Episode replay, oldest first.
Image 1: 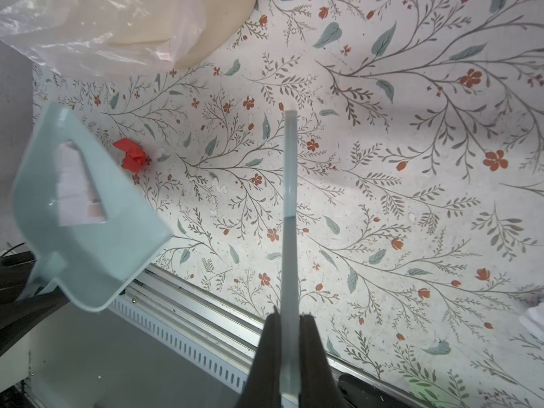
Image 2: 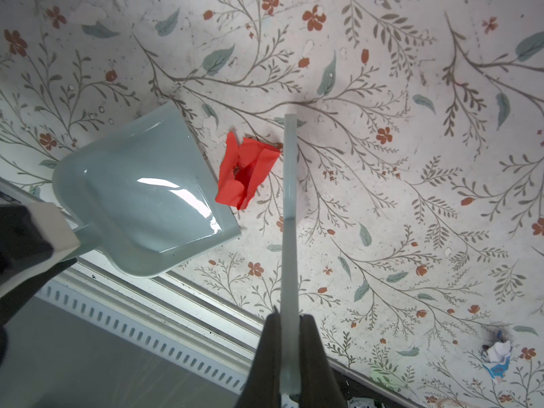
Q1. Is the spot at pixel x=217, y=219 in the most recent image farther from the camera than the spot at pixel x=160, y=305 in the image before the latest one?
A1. no

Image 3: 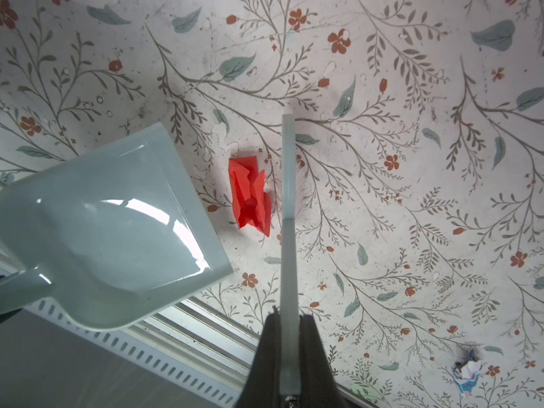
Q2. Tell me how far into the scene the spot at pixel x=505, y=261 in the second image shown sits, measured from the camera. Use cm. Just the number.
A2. 21.6

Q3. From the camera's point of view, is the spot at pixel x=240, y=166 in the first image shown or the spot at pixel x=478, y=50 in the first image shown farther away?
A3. spot at pixel x=240, y=166 in the first image shown

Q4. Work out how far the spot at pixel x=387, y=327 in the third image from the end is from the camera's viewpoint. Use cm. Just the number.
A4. 25.7

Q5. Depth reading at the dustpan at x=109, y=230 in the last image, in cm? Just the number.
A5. 20.3

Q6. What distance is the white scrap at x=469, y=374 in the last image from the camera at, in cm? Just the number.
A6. 26.0

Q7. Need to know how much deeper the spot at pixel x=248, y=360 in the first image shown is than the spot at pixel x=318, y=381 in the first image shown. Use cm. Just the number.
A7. 29.3

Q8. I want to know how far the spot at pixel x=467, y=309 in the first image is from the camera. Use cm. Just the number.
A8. 21.9

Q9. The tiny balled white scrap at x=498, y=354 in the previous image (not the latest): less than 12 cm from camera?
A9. no

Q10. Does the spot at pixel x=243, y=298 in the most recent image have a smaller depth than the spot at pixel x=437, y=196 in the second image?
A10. no

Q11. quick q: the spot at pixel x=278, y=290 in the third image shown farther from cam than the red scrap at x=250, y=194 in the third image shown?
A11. yes

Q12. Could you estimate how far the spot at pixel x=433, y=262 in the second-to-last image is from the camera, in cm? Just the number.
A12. 22.8

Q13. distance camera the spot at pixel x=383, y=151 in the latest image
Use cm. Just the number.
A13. 19.7

